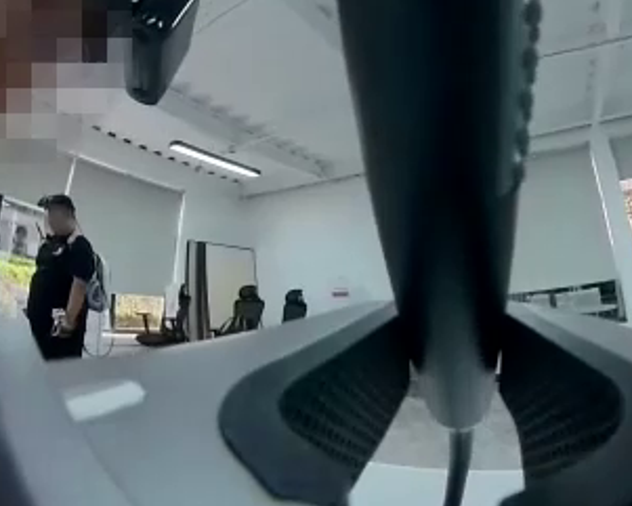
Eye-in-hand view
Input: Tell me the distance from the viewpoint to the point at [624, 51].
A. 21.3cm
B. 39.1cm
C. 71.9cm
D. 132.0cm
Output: D. 132.0cm
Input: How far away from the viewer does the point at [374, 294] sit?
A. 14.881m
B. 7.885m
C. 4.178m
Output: C. 4.178m
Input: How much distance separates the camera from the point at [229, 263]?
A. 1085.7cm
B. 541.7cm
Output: B. 541.7cm
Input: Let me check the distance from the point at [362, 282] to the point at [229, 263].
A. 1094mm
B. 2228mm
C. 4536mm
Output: B. 2228mm
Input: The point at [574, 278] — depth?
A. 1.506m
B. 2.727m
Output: B. 2.727m
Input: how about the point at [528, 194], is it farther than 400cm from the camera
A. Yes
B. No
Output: B. No
